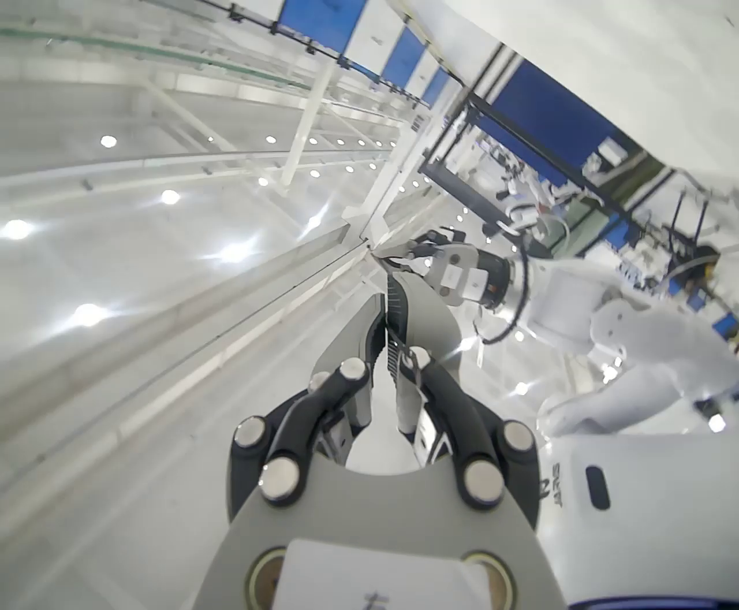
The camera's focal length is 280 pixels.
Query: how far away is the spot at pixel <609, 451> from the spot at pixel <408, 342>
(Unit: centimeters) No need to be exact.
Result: roughly 51 centimeters
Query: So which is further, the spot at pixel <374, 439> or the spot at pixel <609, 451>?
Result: the spot at pixel <374, 439>
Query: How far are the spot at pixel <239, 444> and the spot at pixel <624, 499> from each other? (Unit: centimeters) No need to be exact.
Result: roughly 50 centimeters
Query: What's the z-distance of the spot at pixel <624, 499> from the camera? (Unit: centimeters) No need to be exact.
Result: roughly 33 centimeters
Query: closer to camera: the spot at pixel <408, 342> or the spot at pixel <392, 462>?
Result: the spot at pixel <408, 342>
